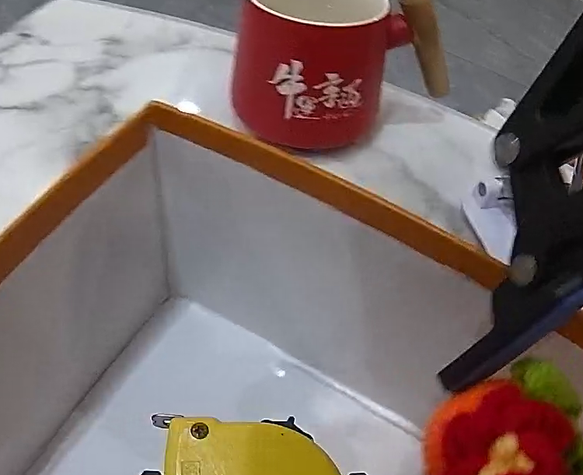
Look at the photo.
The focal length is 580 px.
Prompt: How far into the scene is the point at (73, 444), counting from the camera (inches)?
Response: about 9.2 in

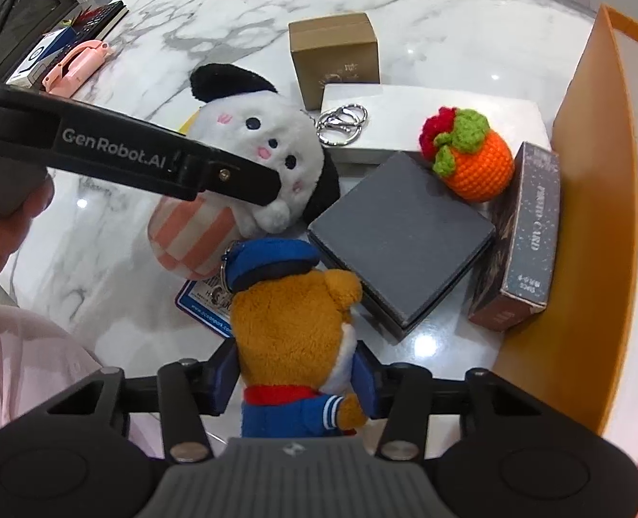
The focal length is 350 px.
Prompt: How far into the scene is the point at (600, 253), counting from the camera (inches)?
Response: about 3.9 in

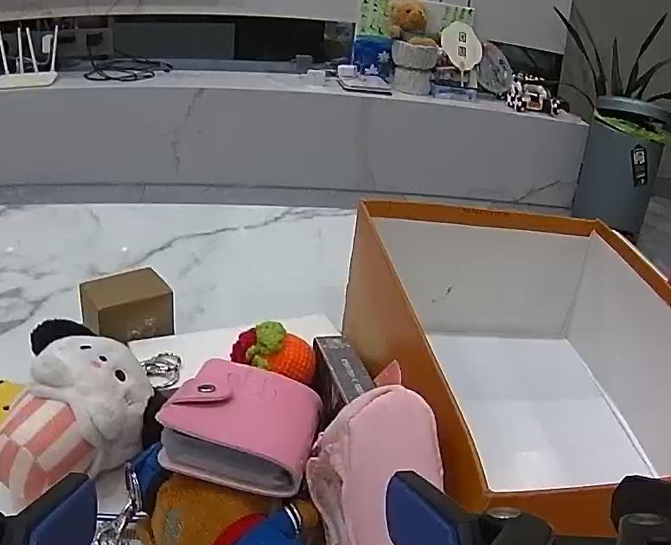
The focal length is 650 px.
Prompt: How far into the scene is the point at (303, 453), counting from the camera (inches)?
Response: about 11.4 in

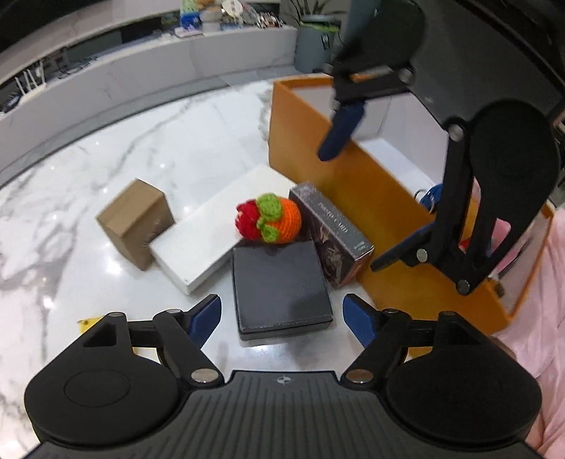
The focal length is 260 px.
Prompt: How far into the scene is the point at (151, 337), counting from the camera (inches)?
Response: about 3.3 in

